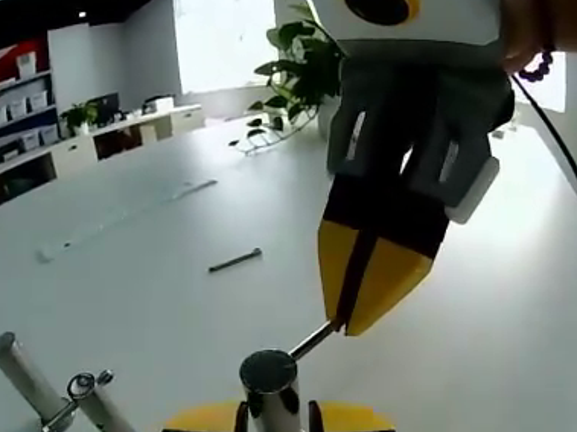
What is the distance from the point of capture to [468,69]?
4.27 inches

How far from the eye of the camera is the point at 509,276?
236mm

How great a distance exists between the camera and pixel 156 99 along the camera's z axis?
3410 mm

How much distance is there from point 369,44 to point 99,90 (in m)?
5.558

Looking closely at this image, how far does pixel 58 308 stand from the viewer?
0.756ft

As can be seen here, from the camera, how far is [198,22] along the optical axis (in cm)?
345.1

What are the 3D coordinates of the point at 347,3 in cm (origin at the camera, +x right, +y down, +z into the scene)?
(2.2, -7.7, 9.6)

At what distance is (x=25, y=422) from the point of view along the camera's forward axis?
0.120 metres

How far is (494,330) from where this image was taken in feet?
0.596

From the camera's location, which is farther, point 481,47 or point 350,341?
point 350,341

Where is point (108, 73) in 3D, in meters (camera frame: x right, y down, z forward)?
(-2.881, -2.466, 4.368)

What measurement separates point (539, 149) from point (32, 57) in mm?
5677

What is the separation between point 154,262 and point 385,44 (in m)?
0.272

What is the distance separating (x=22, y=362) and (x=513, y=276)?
363 mm

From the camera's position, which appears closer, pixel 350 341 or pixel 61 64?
pixel 350 341

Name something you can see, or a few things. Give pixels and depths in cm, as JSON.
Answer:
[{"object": "metal pin", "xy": [271, 400], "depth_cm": 9.1}]

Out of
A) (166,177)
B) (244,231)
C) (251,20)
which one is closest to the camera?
(244,231)

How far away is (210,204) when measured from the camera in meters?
0.423
